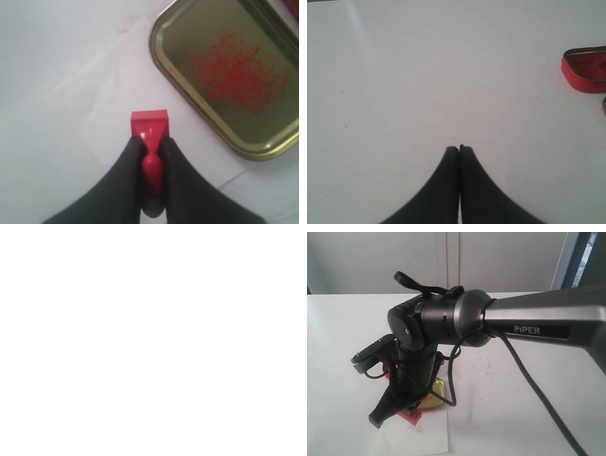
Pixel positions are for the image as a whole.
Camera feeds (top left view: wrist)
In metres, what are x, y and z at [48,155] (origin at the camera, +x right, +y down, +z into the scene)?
(-0.084, 0.046, 0.196)

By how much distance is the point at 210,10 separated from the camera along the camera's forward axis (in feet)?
0.555

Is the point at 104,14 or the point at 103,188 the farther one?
the point at 104,14

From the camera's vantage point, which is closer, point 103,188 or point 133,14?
point 103,188

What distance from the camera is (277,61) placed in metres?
0.172

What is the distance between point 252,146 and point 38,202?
187 mm

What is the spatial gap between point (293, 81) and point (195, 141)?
0.281 feet

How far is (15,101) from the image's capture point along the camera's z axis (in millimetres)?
190

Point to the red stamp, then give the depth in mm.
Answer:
(149,122), 112 mm

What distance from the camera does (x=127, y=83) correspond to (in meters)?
0.183

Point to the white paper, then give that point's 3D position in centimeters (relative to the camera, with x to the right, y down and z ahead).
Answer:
[112,107], at (-3.0, 0.5, 18.7)

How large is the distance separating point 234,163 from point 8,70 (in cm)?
19.6

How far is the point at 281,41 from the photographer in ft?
0.556

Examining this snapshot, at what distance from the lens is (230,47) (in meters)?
0.173

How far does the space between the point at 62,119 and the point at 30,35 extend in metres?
0.070

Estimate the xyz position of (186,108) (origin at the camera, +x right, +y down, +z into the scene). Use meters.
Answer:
(0.030, 0.005, 0.183)

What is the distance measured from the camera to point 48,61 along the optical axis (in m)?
0.184

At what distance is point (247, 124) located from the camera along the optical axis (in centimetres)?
18.3
